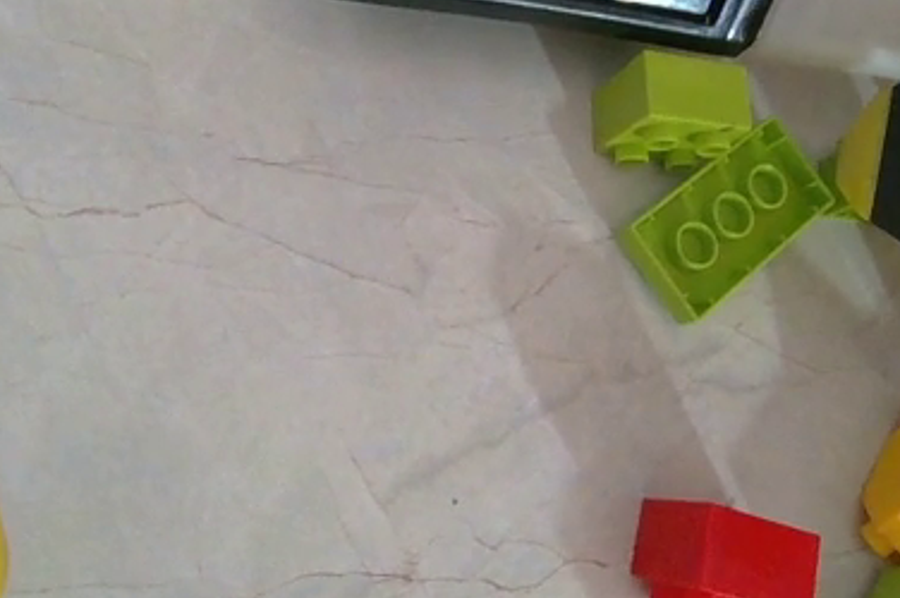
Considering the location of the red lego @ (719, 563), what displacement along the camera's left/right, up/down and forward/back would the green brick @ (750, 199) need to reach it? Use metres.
Left: 0.024 m, down: 0.081 m and back: 0.057 m
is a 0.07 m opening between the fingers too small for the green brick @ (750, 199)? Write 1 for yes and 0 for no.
0
